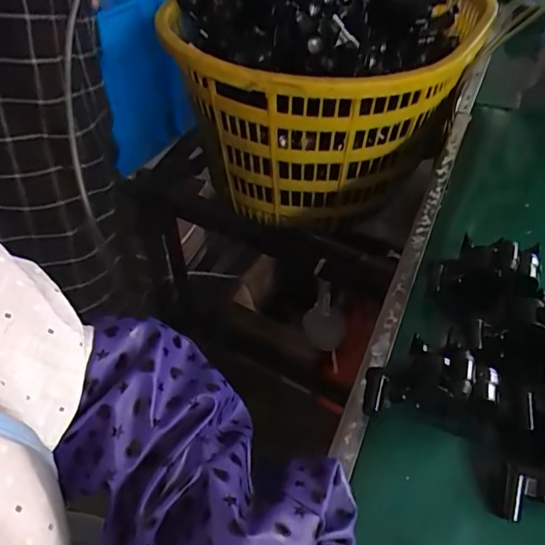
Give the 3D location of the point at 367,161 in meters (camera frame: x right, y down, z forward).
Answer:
(0.144, -0.167, 0.763)

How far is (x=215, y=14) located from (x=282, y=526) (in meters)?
0.799

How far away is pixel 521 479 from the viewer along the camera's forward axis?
0.326 m

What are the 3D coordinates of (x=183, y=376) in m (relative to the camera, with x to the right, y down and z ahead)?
(-0.055, 0.065, 0.331)

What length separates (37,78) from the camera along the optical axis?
572 mm

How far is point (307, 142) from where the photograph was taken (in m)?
0.762

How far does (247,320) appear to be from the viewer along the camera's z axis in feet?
3.797

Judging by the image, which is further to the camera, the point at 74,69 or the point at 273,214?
the point at 273,214

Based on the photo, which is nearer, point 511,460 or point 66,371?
point 66,371

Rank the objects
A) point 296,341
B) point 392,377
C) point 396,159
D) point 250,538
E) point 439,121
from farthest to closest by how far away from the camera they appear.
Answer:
point 296,341, point 439,121, point 396,159, point 392,377, point 250,538

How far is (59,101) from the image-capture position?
59.8cm

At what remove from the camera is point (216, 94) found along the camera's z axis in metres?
0.743

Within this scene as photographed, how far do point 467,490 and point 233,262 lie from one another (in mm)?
1256

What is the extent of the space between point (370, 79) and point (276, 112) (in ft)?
0.435

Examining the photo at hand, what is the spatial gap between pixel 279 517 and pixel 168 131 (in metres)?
1.041

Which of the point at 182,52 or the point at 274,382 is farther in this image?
the point at 274,382

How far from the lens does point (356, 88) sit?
625 mm

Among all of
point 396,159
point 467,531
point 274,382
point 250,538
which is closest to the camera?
point 250,538

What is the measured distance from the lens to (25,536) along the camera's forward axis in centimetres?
23.3

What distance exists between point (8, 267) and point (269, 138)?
0.534m

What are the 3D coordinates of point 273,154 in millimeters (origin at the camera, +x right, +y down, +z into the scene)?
(3, -173, 756)

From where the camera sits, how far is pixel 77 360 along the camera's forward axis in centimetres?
28.7

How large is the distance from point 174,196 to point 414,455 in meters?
0.759
